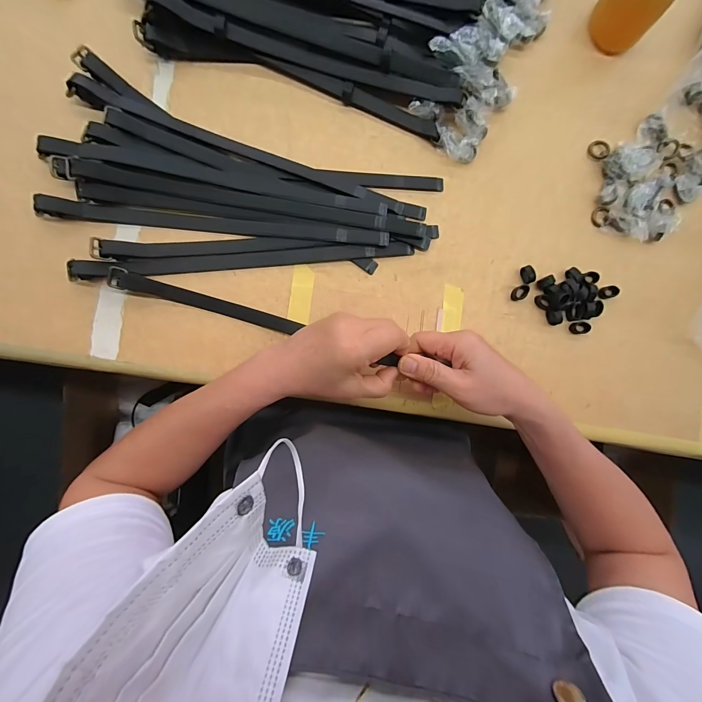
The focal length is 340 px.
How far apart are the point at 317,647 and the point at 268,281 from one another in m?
0.317

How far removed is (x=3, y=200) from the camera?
35.5cm

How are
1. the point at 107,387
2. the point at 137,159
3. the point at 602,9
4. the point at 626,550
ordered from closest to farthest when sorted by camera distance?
the point at 626,550 < the point at 137,159 < the point at 602,9 < the point at 107,387

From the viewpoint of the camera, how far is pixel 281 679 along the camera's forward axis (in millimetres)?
152

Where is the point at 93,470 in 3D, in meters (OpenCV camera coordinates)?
(-0.237, 0.110, 0.312)

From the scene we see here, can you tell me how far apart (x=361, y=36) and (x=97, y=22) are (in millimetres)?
286

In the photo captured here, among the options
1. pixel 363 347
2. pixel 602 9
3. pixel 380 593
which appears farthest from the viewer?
pixel 602 9

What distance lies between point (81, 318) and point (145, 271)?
81 millimetres

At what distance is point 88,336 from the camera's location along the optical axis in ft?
1.161

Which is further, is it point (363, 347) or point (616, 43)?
point (616, 43)

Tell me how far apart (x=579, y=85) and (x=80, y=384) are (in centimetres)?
89.3

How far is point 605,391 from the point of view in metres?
0.413

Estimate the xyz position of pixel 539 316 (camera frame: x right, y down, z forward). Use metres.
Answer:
(0.226, -0.042, 0.406)

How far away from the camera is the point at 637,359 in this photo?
1.377 ft

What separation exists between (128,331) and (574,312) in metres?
0.508

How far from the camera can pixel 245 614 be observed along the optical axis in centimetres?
16.7

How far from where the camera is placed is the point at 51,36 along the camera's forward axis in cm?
36.1

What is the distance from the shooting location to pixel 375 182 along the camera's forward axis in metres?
0.386

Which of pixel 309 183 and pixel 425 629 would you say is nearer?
pixel 425 629

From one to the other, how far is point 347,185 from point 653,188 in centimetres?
36.5

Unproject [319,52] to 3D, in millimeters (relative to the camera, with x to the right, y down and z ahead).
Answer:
(-34, -326, 369)

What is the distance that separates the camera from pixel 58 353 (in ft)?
1.152

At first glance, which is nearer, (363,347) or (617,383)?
(363,347)
